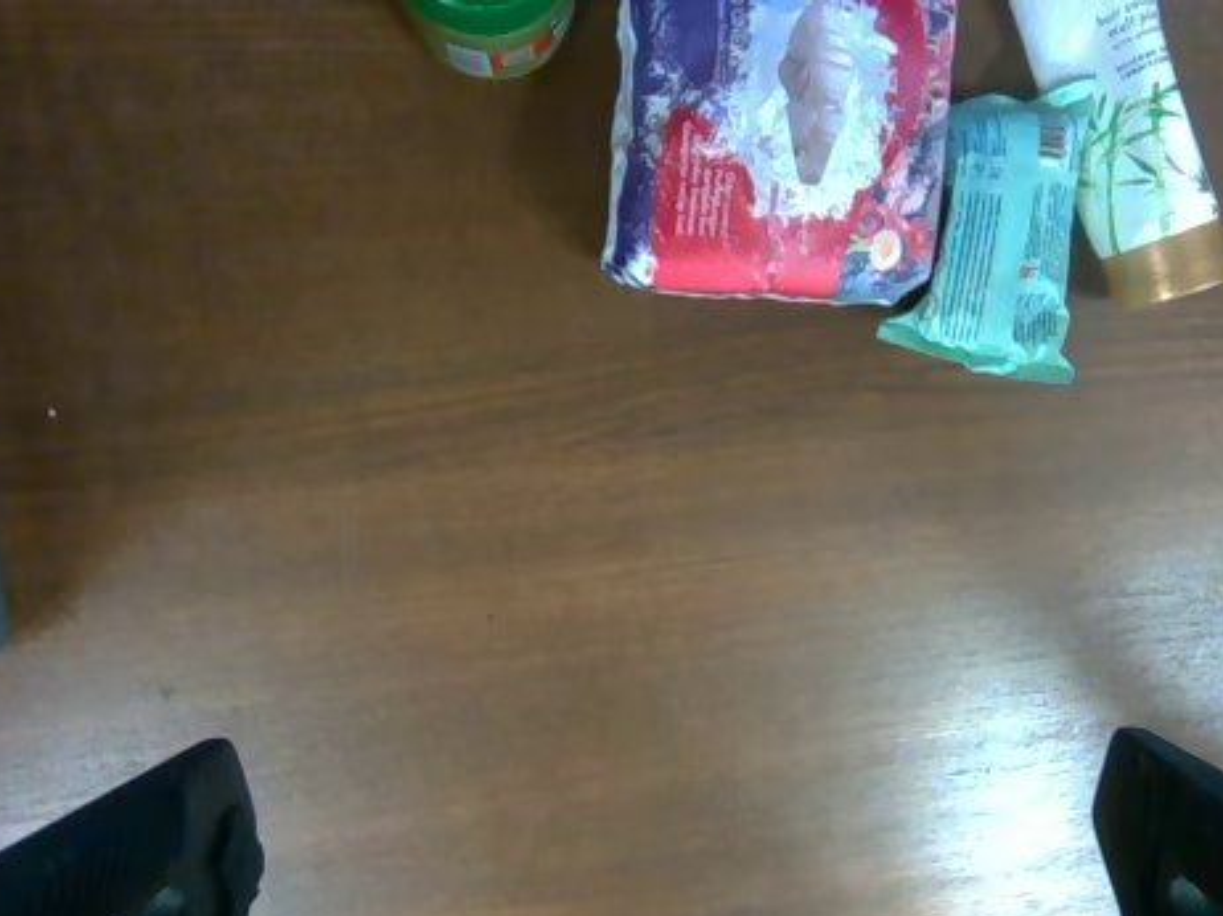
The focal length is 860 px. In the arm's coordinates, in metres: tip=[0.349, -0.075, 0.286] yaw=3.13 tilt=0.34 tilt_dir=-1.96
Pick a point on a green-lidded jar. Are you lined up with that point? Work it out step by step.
Green-lidded jar: pixel (493, 38)
Spot straight below the gripper: (595, 462)
Error right in the image ≈ -0.036 m
Error up in the image ≈ 0.156 m
Image right, in the arm's axes = (cos(yaw), sin(yaw)) = (cos(3.13), sin(3.13)) = (-1.000, 0.012)
Image up, in the arm's axes = (-sin(yaw), cos(yaw)) = (-0.012, -1.000)
Move = error right · image right + error up · image up = -0.036 · (-1.000, 0.012) + 0.156 · (-0.012, -1.000) = (0.034, -0.156) m
Target = tip + move = (0.349, -0.075) + (0.034, -0.156) = (0.383, -0.231) m
Distance to move = √(0.034² + (-0.156)²) = 0.160 m
Lined up (within 0.02 m)? 0.160 ≥ 0.02, so no
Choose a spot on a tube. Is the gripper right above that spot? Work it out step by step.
Tube: pixel (1105, 41)
Spot straight below the gripper: (595, 462)
Error right in the image ≈ 0.207 m
Error up in the image ≈ 0.177 m
Image right, in the arm's axes = (cos(yaw), sin(yaw)) = (cos(3.13), sin(3.13)) = (-1.000, 0.012)
Image up, in the arm's axes = (-sin(yaw), cos(yaw)) = (-0.012, -1.000)
Move = error right · image right + error up · image up = 0.207 · (-1.000, 0.012) + 0.177 · (-0.012, -1.000) = (-0.209, -0.175) m
Target = tip + move = (0.349, -0.075) + (-0.209, -0.175) = (0.140, -0.250) m
Distance to move = √((-0.209)² + (-0.175)²) = 0.273 m
Lined up (within 0.02 m)? 0.273 ≥ 0.02, so no
